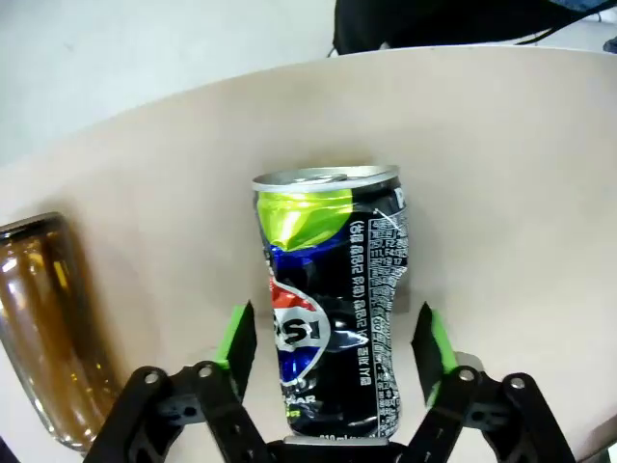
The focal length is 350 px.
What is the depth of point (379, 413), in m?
0.115
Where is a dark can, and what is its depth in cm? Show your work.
Position in the image: (333, 290)
Edges: (273, 308), (393, 300)
Size in the image = sqrt((393 - 273)^2 + (308 - 300)^2) = 120 px
True size: about 4.0 cm
Distance from the camera = focal length * true size / size in the image = 350 * 4.0 / 120 = 11.7 cm
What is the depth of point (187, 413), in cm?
9.7
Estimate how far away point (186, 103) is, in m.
0.131
